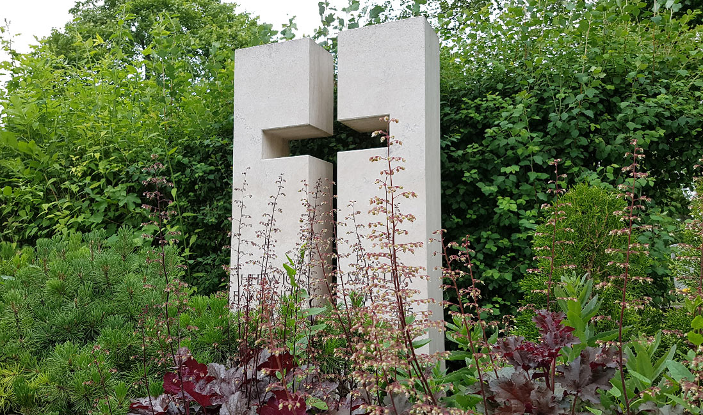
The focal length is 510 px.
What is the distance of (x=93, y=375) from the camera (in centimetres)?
193

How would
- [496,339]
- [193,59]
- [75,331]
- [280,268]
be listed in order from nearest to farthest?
[496,339], [75,331], [280,268], [193,59]

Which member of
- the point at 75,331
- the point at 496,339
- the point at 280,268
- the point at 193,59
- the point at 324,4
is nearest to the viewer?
the point at 496,339

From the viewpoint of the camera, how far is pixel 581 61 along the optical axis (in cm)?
355

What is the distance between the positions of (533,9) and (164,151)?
129 inches

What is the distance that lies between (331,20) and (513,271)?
2.42 metres

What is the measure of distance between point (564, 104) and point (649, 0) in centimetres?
205

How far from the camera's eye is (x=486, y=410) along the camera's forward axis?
1354 millimetres

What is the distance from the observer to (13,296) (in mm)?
2477

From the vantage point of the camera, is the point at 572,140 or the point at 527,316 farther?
the point at 572,140

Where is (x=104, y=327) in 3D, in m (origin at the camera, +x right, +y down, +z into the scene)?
(-1.19, 0.58, 2.44)

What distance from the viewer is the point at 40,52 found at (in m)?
5.39

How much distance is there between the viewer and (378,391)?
143 centimetres

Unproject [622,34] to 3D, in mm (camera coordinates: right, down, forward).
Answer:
(1917, -1225, 3584)

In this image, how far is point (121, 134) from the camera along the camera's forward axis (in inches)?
184

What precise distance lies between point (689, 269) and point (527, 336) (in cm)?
80

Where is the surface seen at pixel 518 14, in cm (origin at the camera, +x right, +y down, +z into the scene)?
(125, -144, 378)

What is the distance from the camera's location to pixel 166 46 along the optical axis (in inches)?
184

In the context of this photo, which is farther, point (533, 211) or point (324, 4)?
point (324, 4)

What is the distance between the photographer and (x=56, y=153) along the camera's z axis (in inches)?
184

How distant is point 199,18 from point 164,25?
10.8m

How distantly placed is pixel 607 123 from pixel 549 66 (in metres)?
0.60

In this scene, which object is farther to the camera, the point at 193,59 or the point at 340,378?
the point at 193,59
